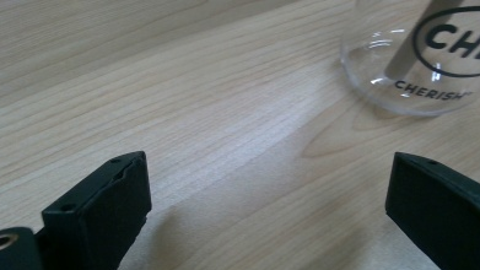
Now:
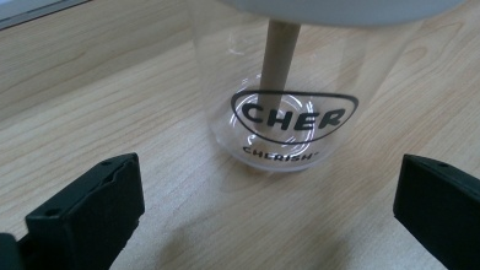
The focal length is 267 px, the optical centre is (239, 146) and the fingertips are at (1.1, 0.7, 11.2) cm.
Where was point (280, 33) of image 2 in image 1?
out of view
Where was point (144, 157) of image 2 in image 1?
[276, 93]
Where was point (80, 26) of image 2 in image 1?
out of view
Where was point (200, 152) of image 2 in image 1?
[328, 95]
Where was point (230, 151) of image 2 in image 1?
[362, 93]
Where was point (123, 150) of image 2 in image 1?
[255, 85]
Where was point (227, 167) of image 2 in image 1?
[355, 110]
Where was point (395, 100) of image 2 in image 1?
out of view
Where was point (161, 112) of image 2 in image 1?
[287, 57]
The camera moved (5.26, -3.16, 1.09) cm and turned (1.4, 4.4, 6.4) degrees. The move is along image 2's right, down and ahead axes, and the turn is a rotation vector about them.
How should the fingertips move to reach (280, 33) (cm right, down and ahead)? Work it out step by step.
In image 1: out of view, so can't triangulate
Depth ~ 7.3 cm
Right of the camera = (x - centre x) * depth / focal length = (280 - 239) * 7.3 / 267 = 1.1 cm
Down from the camera = (y - centre y) * depth / focal length = (33 - 146) * 7.3 / 267 = -3.1 cm
From the fingertips = (right, down, depth) - fingertips = (1.1, -3.1, 7.3) - (1.1, 0.7, 11.2) = (0.0, -3.8, -3.9) cm
Between the fingers? no
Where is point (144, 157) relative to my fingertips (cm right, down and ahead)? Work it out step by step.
In image 1: (276, 93)
Lens distortion: small
Corrected for the turn = (276, 93) rotated by (-1.4, -4.4, -6.4) degrees = (250, 97)
Disparity in x = 250 - 144 = 106 px
Pixels from centre = 250 - 239 = 11 px
Depth = (focal length * move right - pixels from centre * move ahead) / disparity = (267 * 5.26 - 11 * 1.09) / 106 = (1404.42 - 11.99) / 106 = 1392.43 / 106 = 13.1 cm
Right of the camera = (x - centre x) * depth / focal length = (144 - 239) * 13.1 / 267 = -4.7 cm
Down from the camera = (y - centre y) * depth / focal length = (157 - 146) * 13.1 / 267 = 0.5 cm
From the fingertips = (right, down, depth) - fingertips = (-4.7, 0.5, 13.1) - (1.1, 0.7, 11.2) = (-5.8, -0.2, 1.9) cm
Between the fingers? no
